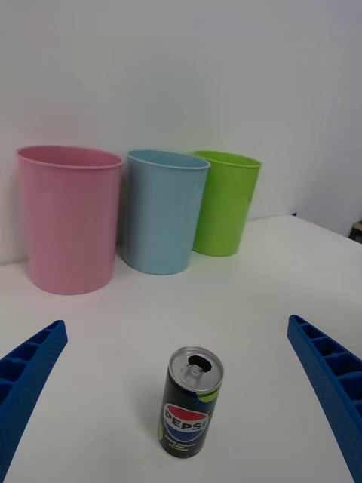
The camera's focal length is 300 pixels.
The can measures 4.8cm across.
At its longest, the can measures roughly 11.2cm.
